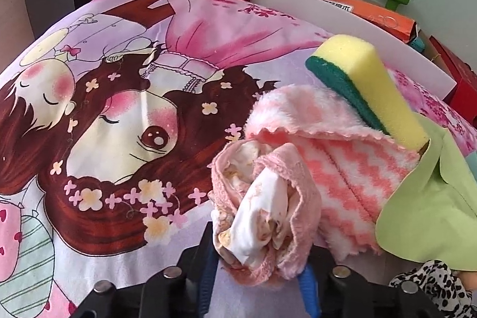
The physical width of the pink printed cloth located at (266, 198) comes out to 5cm.
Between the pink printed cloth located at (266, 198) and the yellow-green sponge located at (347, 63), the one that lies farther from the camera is the yellow-green sponge.
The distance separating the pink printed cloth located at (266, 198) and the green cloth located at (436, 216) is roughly 12cm.
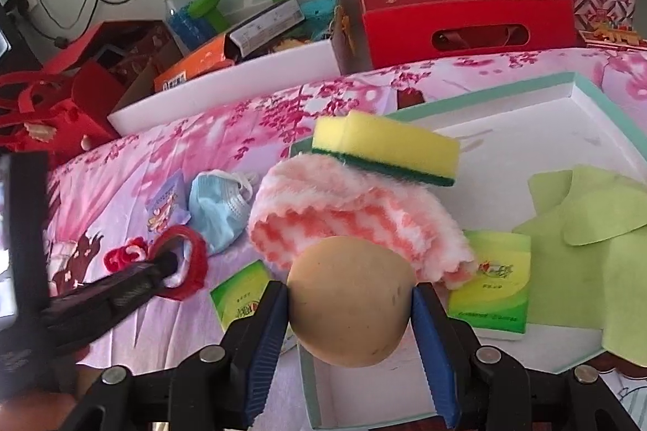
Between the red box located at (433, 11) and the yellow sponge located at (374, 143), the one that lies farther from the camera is the red box.
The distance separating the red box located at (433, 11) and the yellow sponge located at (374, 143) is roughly 34cm.
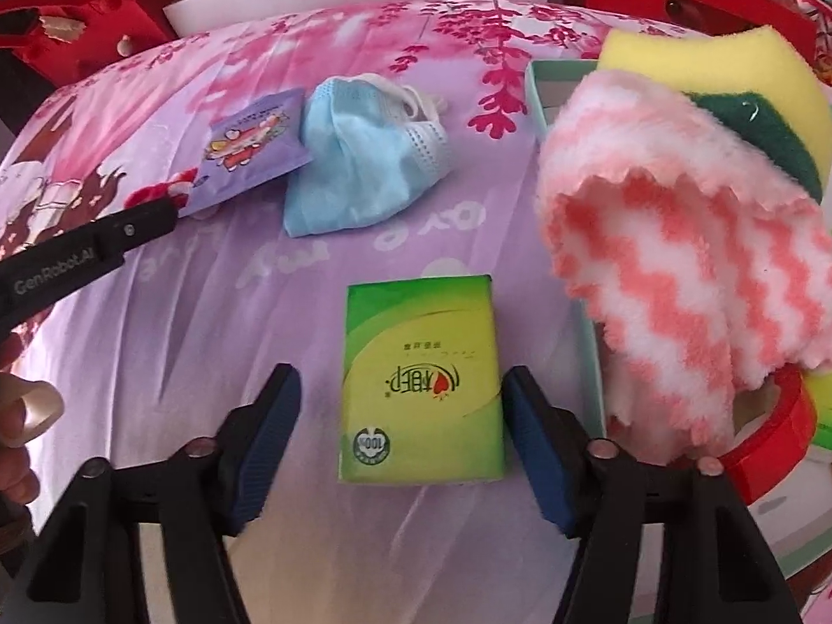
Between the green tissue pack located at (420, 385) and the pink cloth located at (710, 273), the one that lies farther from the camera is the green tissue pack.
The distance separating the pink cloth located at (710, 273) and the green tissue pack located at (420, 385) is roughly 8cm.
